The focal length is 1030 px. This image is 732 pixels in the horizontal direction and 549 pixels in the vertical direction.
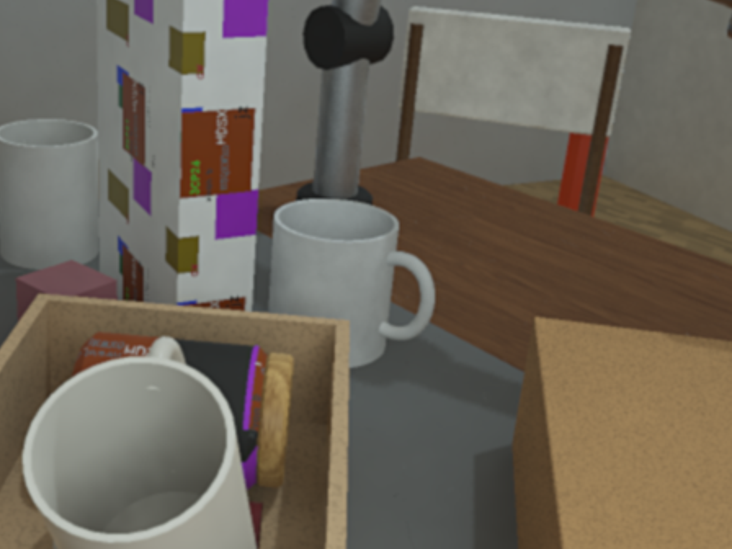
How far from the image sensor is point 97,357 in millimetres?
555

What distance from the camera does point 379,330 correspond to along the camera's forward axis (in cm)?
75.6

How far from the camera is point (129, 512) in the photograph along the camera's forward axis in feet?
1.611

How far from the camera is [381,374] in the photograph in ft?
2.443

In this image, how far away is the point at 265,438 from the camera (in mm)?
551

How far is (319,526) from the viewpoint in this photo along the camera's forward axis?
22.38 inches

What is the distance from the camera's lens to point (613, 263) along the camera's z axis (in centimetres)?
99.2

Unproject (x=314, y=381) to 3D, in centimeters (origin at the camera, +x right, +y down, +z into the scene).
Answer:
(-3.3, 6.8, 65.6)

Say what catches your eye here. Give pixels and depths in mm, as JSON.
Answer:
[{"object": "box", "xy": [180, 113], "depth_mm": 633}, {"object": "mug", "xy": [46, 191], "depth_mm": 831}]

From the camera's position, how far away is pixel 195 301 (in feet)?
2.260
